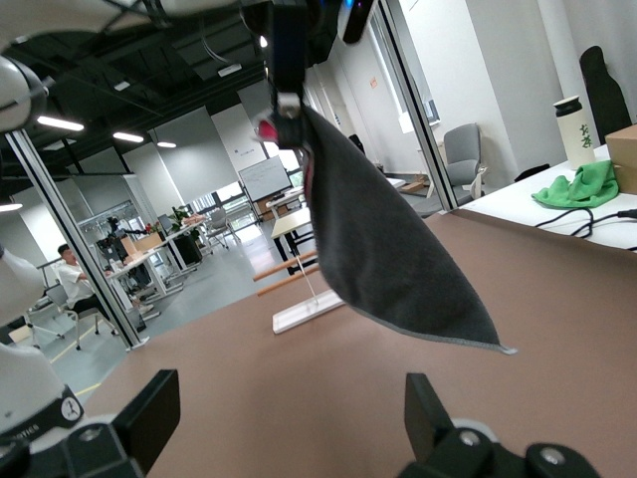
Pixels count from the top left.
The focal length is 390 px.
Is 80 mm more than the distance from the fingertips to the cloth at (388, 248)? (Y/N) N
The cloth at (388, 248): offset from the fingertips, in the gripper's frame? 65 mm to the right, 37 mm up, 142 mm forward
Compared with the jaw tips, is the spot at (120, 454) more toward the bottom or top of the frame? bottom
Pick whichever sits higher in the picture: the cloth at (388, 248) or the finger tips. the cloth at (388, 248)
